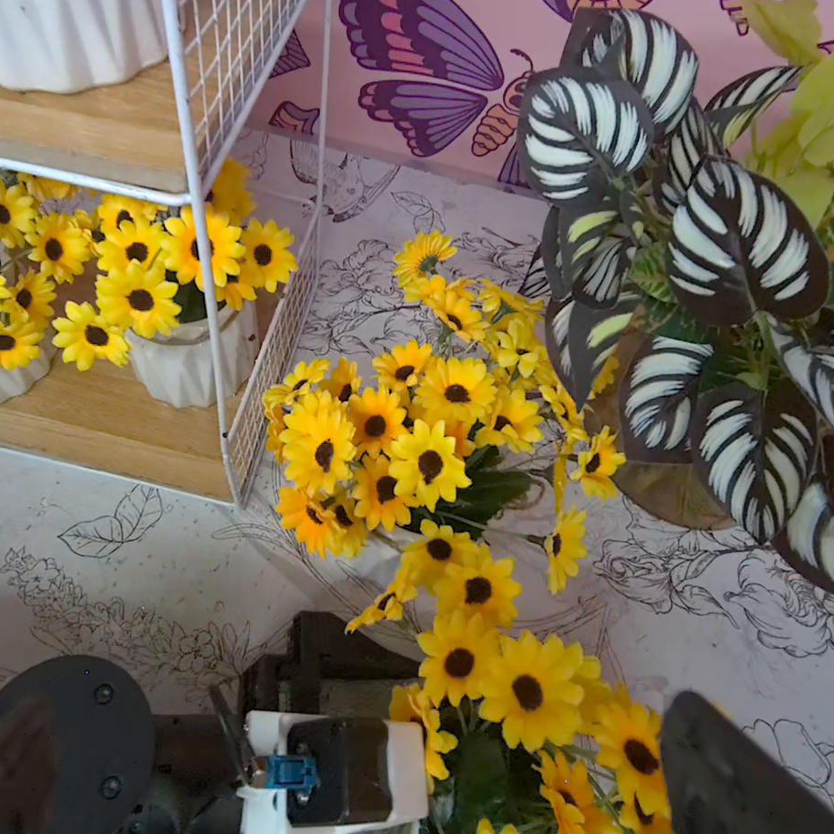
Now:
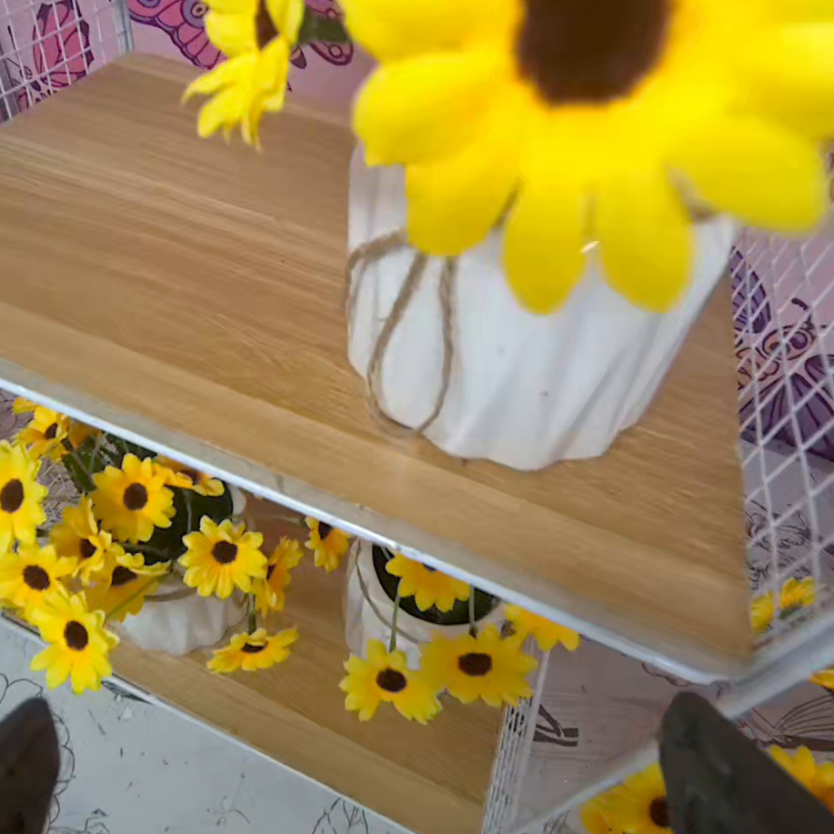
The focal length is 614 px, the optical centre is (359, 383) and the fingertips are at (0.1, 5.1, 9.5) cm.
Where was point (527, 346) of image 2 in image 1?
out of view
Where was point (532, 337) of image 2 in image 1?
out of view
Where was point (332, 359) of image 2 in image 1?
out of view
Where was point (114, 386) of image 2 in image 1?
out of view
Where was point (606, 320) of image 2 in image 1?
out of view
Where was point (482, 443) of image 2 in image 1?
[20, 72]
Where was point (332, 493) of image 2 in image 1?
out of view
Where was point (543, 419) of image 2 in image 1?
[40, 36]
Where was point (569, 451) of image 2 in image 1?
[93, 74]
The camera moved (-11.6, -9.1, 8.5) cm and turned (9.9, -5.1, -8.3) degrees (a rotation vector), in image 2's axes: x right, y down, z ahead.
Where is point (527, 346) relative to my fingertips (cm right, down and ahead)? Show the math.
In image 1: out of view, so can't triangulate
Estimated depth ≈ 12.7 cm
Right of the camera = (x - centre x) · depth / focal length = (527 - 359) · 12.7 / 614 = 3.5 cm
Down from the camera = (y - centre y) · depth / focal length = (346 - 383) · 12.7 / 614 = -0.8 cm
From the fingertips = (right, down, depth) - fingertips = (3.5, -0.8, 12.7) - (0.1, 5.1, 9.5) = (3.4, -5.9, 3.2) cm
Between the fingers? no
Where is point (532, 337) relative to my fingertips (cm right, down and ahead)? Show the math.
In image 1: out of view, so can't triangulate
Estimated depth ≈ 12.6 cm
Right of the camera = (x - centre x) · depth / focal length = (532 - 359) · 12.6 / 614 = 3.6 cm
Down from the camera = (y - centre y) · depth / focal length = (337 - 383) · 12.6 / 614 = -0.9 cm
From the fingertips = (right, down, depth) - fingertips = (3.6, -0.9, 12.6) - (0.1, 5.1, 9.5) = (3.5, -6.0, 3.1) cm
Between the fingers? no
